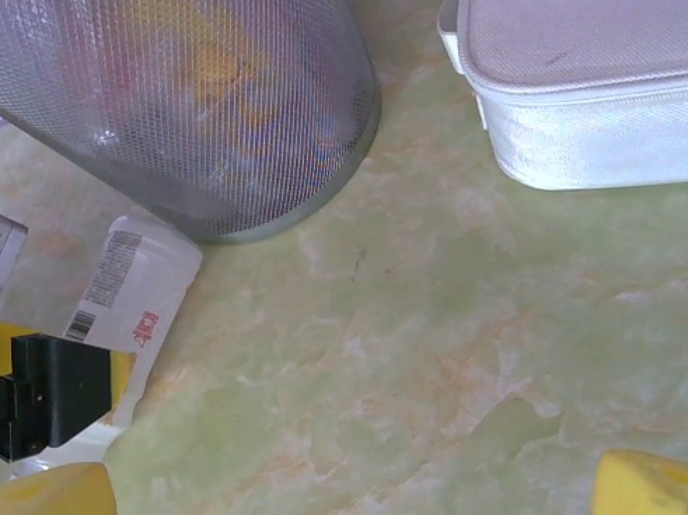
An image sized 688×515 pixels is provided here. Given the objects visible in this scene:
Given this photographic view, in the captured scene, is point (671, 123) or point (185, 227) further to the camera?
point (185, 227)

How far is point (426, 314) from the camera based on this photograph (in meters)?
0.337

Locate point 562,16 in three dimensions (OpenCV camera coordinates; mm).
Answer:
(112, -124, 280)

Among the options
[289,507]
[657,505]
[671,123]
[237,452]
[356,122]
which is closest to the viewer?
[657,505]

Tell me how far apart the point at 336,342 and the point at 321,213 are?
102 millimetres

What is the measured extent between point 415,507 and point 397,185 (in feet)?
0.688

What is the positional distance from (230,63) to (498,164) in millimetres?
183

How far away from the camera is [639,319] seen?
0.291 meters

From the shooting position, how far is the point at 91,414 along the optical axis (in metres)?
0.298

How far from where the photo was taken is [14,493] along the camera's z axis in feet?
0.259

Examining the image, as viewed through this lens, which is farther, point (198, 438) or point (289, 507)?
point (198, 438)

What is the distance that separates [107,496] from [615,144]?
0.286 metres

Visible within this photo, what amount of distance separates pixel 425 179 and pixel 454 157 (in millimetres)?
25

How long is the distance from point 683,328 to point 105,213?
453 millimetres

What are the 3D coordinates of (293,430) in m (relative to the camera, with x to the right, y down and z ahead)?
(-0.031, 0.107, 0.336)

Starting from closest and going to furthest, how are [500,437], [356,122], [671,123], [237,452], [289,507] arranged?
[671,123] → [500,437] → [289,507] → [237,452] → [356,122]

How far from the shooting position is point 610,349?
29.0 centimetres

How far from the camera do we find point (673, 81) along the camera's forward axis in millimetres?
244

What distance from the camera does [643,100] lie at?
25.5 cm

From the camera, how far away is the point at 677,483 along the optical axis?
7.6 cm

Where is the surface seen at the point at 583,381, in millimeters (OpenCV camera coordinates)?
(127, 66, 288)

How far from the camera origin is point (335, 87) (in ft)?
1.200

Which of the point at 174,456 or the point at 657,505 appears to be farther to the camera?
the point at 174,456
